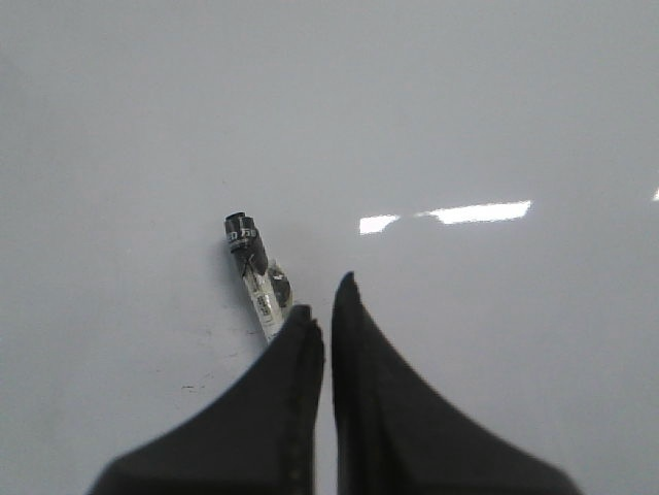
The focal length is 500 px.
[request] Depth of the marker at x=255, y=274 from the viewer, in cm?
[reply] 33.8 cm.
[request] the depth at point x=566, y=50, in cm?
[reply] 36.4 cm.
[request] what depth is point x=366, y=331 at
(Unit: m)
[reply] 0.100 m.
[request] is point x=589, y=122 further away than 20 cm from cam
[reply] Yes.
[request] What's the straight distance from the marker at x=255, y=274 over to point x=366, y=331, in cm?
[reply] 24.5 cm.
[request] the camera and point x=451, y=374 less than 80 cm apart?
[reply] Yes.
